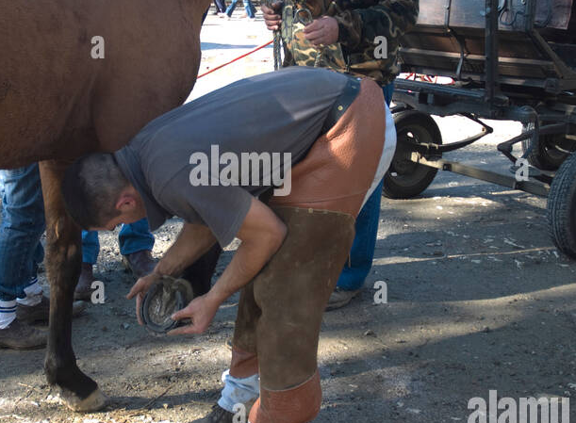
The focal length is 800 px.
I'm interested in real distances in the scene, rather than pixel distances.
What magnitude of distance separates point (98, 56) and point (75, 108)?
0.20m

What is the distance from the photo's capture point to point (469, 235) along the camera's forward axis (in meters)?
5.53

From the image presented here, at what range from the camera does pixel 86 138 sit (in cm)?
289

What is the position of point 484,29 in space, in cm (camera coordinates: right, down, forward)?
(122, -114, 506)

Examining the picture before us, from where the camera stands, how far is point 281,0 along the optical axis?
4.48 metres

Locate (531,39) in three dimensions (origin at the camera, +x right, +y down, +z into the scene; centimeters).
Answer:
(141, -100, 474)

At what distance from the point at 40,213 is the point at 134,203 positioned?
1.34m

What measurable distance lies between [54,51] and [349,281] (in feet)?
7.55

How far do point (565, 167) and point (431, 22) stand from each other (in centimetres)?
136

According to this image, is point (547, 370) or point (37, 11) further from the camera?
point (547, 370)

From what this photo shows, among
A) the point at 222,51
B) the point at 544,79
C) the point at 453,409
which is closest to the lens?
the point at 453,409

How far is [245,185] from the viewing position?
8.01ft

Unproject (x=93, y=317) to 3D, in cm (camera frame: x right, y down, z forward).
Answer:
(-101, 55, 408)

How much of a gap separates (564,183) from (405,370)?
5.86 ft

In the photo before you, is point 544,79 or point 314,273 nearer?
point 314,273

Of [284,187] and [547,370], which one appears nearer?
[284,187]

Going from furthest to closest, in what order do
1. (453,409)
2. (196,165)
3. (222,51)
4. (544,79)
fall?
(222,51) → (544,79) → (453,409) → (196,165)

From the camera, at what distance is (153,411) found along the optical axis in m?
3.21

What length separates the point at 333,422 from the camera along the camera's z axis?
319cm

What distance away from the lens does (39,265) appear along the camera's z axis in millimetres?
4644

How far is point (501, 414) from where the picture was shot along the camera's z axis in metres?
3.27

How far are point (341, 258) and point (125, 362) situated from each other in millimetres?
1397

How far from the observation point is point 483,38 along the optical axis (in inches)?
205
